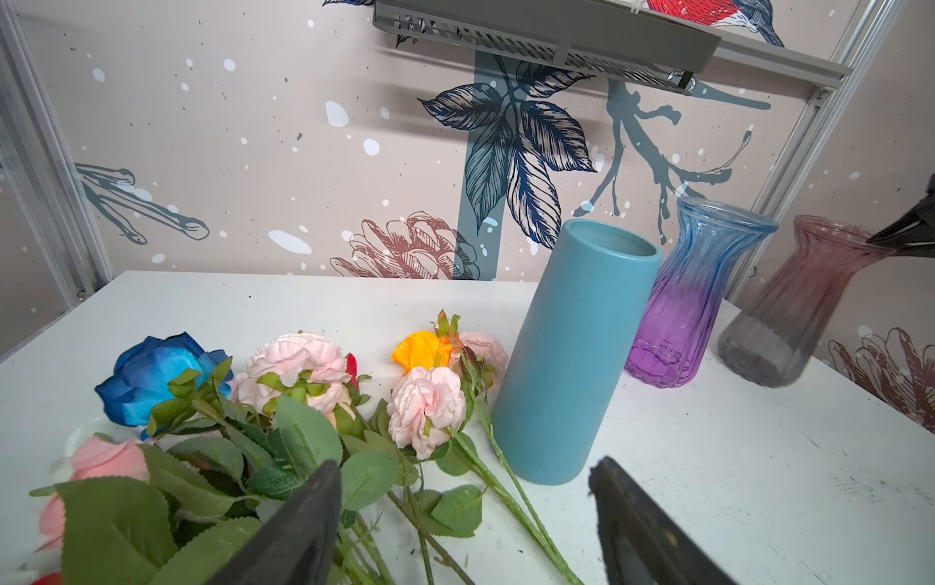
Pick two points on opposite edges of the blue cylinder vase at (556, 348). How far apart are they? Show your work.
Real span ≈ 8.3 cm
Edge pixels: (519, 334), (621, 372)
Span in pixels = √((621 − 519)² + (372 − 334)²) = 109 px
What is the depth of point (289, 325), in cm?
44.3
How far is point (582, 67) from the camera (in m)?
0.38
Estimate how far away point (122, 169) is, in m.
0.45
